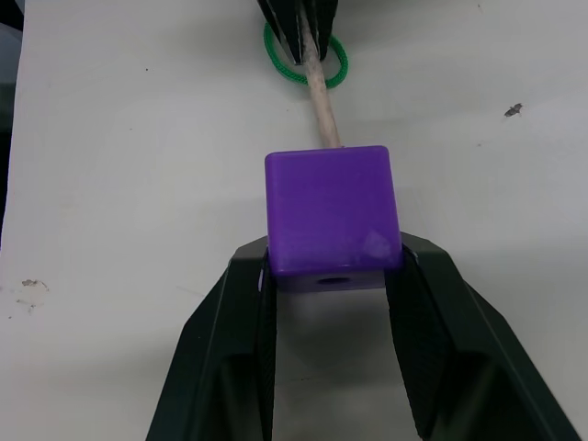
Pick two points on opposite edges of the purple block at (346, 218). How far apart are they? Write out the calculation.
Real size ~ 2.7 cm
Edges: (268, 223), (396, 215)
Size in the image = sqrt((396 - 268)**2 + (223 - 215)**2) = 128 px
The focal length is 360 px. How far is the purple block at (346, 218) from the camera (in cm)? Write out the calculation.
Distance = focal length * real size / size in the image = 360 * 2.7 / 128 = 7.6 cm
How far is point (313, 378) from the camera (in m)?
0.090
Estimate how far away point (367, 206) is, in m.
0.077
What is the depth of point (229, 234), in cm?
10.4
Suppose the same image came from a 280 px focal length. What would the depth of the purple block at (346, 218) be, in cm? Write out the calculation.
Distance = focal length * real size / size in the image = 280 * 2.7 / 128 = 5.9 cm
